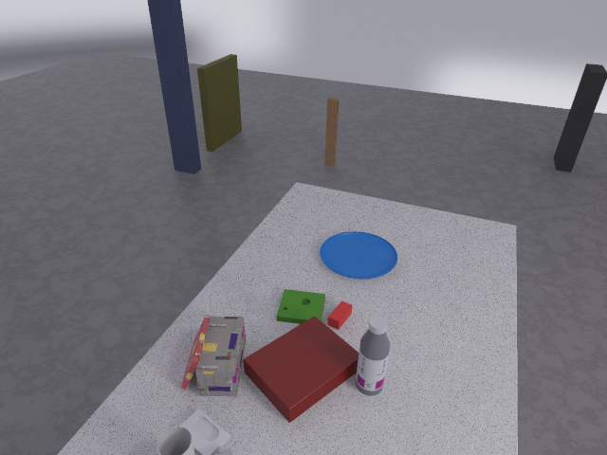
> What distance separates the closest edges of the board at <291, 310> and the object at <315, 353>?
1 cm.
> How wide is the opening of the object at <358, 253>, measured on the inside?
20 cm.
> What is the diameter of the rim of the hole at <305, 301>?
2 cm.
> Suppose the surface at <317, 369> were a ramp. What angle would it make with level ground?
0 deg.
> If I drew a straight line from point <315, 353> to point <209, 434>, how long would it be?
24 cm.
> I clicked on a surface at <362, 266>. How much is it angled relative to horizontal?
0 deg.
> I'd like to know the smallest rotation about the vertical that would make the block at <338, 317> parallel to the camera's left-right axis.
57 deg.
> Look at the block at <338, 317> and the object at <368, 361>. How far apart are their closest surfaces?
12 cm.
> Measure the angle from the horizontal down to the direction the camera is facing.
34 deg.
